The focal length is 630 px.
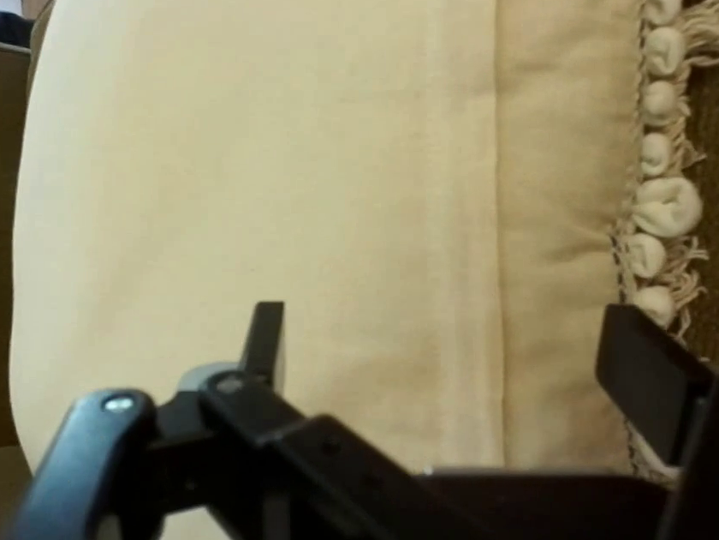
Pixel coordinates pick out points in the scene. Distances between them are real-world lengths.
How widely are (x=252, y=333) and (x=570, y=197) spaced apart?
4.69 inches

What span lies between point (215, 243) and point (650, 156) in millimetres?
173

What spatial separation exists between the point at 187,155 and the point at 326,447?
223mm

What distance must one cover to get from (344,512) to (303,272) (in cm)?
17.0

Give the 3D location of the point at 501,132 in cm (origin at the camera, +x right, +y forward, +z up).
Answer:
(4.6, 20.7, 4.5)

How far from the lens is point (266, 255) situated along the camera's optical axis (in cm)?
25.7

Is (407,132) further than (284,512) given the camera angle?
Yes

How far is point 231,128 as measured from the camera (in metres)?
0.270

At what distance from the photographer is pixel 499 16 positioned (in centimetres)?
20.8

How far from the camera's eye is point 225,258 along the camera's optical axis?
0.270 meters

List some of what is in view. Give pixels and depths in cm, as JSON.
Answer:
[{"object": "fringed cream throw pillow", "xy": [282, 167], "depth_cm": 25.4}]

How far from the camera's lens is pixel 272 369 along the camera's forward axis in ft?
0.415

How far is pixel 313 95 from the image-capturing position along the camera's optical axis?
24.6 cm

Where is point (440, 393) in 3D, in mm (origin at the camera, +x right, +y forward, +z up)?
(27, 218, -42)

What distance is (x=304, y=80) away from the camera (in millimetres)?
249

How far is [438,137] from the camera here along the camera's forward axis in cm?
21.6

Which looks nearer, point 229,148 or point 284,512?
point 284,512

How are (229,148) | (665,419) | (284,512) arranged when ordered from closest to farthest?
1. (284,512)
2. (665,419)
3. (229,148)
